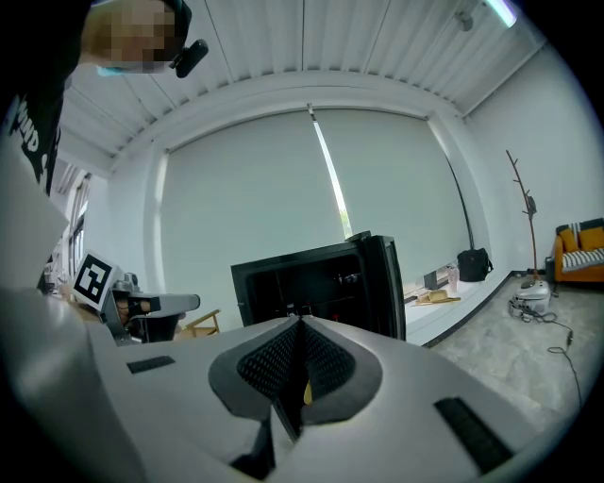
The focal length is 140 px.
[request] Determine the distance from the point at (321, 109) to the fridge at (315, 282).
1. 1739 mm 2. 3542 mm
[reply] 1
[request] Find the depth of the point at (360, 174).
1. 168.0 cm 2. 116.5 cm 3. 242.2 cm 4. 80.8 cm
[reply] 2
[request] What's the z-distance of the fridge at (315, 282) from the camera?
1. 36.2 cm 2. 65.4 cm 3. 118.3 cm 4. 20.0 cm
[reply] 2
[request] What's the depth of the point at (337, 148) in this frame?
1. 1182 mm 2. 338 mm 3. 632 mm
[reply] 1
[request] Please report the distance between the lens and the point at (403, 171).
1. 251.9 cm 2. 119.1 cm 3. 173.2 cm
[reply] 2
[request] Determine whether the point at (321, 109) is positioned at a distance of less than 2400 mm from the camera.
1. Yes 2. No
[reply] 1
